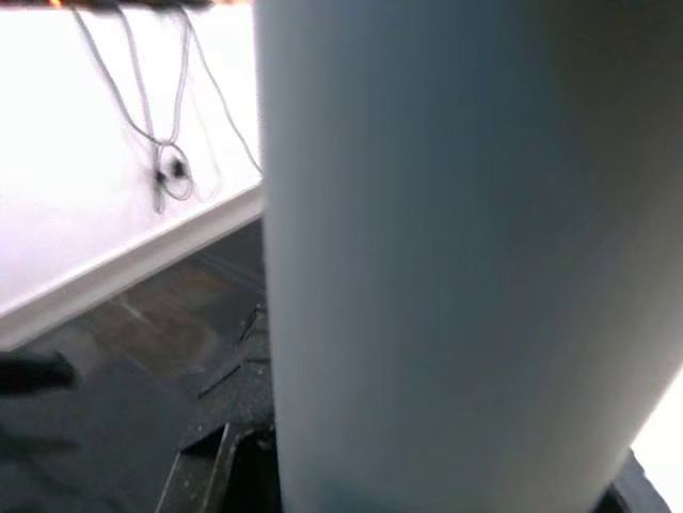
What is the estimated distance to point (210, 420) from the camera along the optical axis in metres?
0.07

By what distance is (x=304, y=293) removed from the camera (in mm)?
57

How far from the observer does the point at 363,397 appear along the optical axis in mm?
56

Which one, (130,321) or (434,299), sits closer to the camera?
(434,299)

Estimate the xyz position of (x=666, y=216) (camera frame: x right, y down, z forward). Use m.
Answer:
(0.037, -0.004, 0.050)

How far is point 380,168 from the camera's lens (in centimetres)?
5.2

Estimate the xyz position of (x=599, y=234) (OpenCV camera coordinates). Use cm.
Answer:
(3.0, -0.2, 5.0)

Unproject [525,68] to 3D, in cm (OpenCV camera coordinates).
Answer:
(2.0, -2.0, 4.6)

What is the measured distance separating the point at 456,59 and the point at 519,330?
0.104 ft

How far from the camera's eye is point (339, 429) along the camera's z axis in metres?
0.06

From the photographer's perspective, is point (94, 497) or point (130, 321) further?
point (130, 321)

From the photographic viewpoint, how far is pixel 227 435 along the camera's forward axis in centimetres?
6.6

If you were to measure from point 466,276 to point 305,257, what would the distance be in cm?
2.0

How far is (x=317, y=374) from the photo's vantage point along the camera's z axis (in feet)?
0.19

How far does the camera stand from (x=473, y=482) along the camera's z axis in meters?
0.06

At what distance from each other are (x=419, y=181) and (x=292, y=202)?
16mm

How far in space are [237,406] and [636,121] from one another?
0.07 m

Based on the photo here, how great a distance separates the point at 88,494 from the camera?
0.24 m

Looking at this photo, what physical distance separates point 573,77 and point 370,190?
0.081 ft

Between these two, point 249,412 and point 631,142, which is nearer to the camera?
point 631,142

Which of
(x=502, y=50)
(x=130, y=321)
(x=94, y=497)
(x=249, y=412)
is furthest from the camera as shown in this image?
(x=130, y=321)

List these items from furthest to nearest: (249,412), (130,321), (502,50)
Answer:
1. (130,321)
2. (249,412)
3. (502,50)
